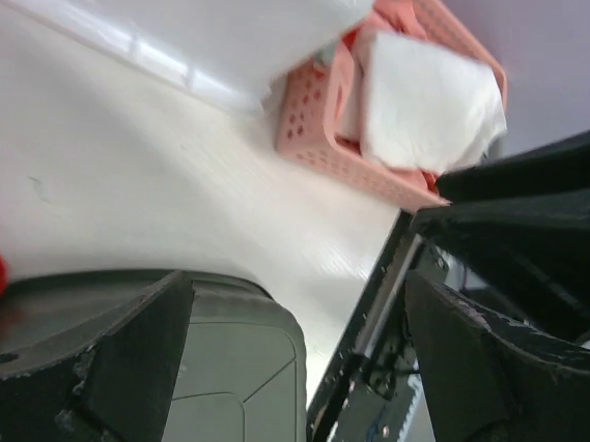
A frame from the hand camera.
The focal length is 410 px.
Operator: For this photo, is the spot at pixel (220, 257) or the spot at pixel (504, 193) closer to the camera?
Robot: spot at pixel (504, 193)
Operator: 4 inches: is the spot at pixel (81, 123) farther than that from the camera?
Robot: yes
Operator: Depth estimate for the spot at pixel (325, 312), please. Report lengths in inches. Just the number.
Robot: 16.5
